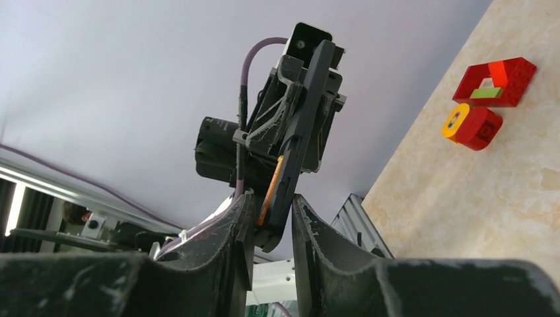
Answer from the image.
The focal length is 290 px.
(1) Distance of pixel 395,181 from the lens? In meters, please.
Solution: 0.615 meters
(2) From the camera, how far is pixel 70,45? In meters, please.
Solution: 0.600 meters
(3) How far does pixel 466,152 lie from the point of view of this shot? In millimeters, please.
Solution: 470 millimeters
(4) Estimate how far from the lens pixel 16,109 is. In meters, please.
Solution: 0.645 meters
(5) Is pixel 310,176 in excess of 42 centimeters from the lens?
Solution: Yes
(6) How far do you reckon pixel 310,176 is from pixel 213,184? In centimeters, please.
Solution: 25.2 centimeters
